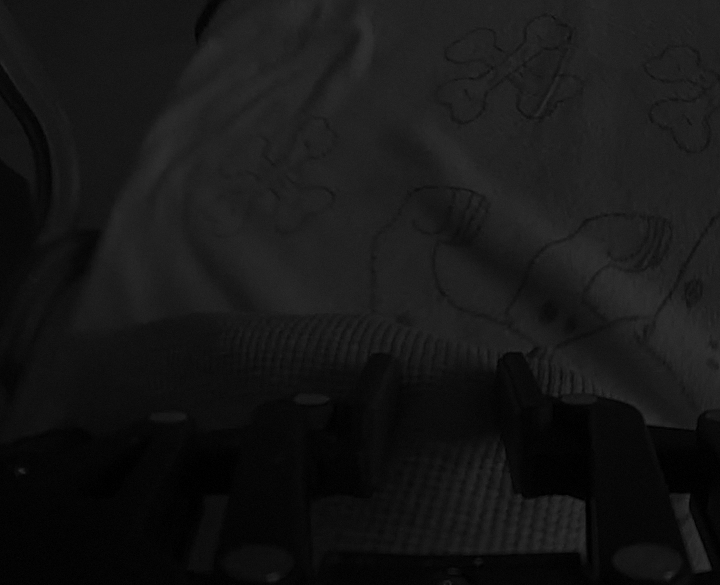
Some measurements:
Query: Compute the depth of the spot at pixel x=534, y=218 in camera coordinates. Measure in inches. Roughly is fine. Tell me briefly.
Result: Approximately 9 inches.
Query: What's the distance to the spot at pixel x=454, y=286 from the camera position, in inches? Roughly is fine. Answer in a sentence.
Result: The spot at pixel x=454, y=286 sits about 10 inches away.
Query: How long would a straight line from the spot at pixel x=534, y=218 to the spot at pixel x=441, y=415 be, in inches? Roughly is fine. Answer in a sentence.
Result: It comes to 5 inches.
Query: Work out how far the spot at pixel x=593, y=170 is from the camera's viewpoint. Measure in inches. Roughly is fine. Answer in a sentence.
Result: I'd say 9 inches.
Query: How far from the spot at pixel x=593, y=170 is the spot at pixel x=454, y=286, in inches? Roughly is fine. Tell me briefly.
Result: Best guess: 3 inches.
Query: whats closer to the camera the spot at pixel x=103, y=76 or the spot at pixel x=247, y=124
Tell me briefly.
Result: The spot at pixel x=247, y=124, by the look of it.
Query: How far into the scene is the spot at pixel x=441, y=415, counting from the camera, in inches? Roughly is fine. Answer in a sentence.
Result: The spot at pixel x=441, y=415 sits about 5 inches away.
